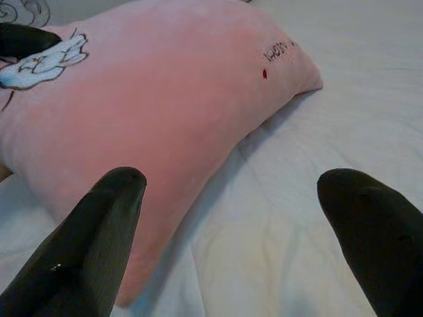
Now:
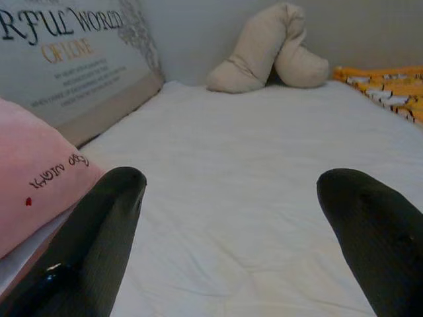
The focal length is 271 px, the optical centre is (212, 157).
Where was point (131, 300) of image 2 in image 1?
[268, 186]
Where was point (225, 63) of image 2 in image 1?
out of view
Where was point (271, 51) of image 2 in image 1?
out of view
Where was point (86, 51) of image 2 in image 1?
out of view
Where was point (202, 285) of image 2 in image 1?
hidden
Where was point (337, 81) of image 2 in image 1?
out of view
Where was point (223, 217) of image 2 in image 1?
[366, 123]
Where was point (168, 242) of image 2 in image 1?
[301, 139]
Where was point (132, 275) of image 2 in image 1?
[266, 165]
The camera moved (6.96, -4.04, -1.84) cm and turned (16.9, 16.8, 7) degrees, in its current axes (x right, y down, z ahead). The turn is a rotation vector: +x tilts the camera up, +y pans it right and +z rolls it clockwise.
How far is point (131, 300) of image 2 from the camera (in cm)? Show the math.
Match in image 1: (268, 186)
Lens distortion: small
Without the rotation = (268, 186) rotated by (-16.9, -16.8, -7) degrees = (197, 268)
Disparity in x = 197 − 131 = 66 px
Pixels from centre = 197 − 212 = -15 px
Depth = (focal length × move right − pixels from centre × move ahead) / disparity = (271 × 6.96 − (-15) × (-1.84)) / 66 = (1886.16 − 27.6) / 66 = 1858.56 / 66 = 28.2 cm
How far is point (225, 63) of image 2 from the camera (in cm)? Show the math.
Match in image 1: out of view, so can't triangulate
Depth ≈ 103.5 cm
